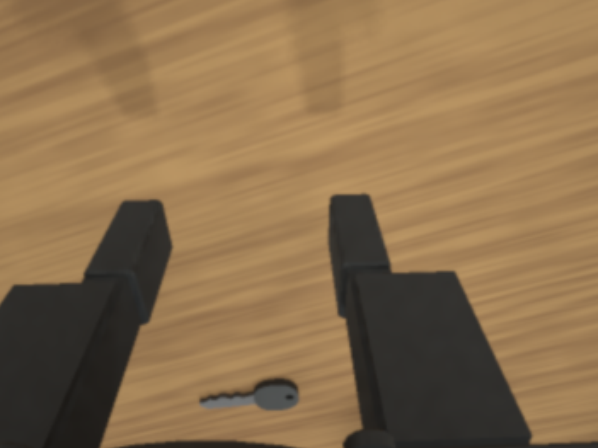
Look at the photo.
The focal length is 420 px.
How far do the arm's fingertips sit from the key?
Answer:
4.7 in
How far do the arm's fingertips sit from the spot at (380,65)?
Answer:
2.1 in
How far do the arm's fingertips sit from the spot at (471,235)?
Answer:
3.2 in
